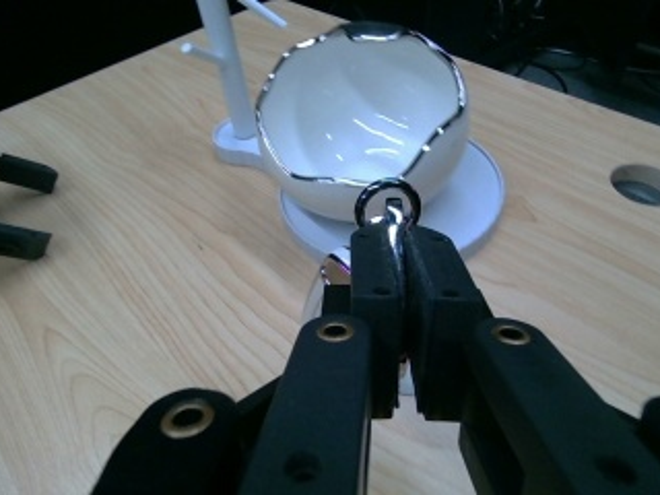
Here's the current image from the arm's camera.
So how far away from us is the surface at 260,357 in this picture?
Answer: 0.267 m
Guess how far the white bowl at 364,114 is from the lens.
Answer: 0.337 m
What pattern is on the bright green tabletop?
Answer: It isn't green; it's light brown with wood grain.
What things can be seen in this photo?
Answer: There is a white bowl with a silver rim, a round white base, a white stand with pegs, a shiny metal ring, black gripper jaws and a wooden table.
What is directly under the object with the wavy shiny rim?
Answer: A round, flat white base
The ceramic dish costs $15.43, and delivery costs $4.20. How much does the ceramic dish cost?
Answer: The ceramic dish costs $15.43.
